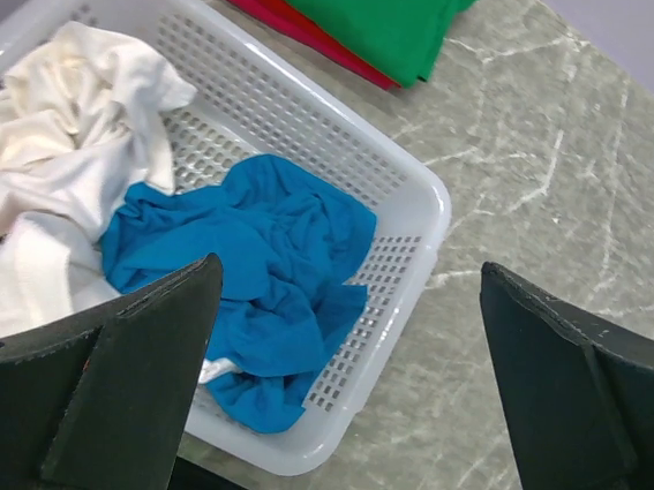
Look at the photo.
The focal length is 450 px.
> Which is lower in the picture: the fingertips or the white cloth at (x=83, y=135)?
the fingertips
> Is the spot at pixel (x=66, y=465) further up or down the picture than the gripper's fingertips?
down
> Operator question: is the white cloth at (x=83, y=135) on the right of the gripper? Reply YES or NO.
NO
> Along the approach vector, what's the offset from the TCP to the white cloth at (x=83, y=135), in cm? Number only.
16.2
